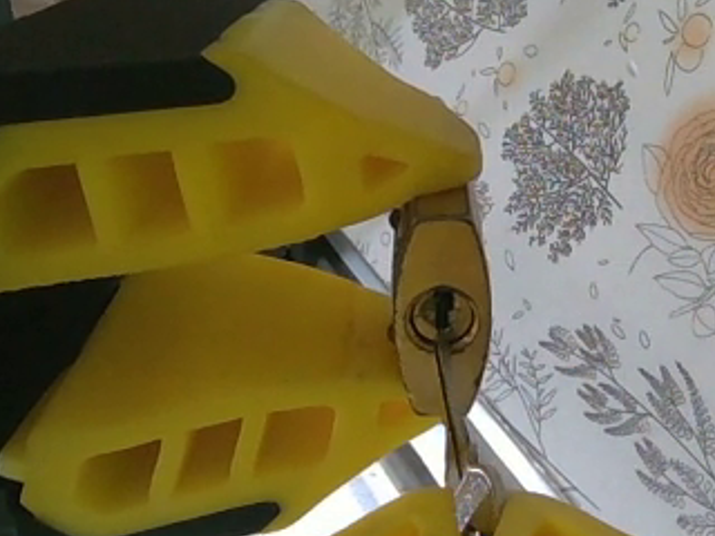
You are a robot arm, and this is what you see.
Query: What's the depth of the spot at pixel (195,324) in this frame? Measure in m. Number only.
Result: 0.133
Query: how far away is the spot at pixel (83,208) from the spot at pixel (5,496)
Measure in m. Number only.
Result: 0.039
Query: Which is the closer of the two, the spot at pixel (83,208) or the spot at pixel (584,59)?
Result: spot at pixel (83,208)
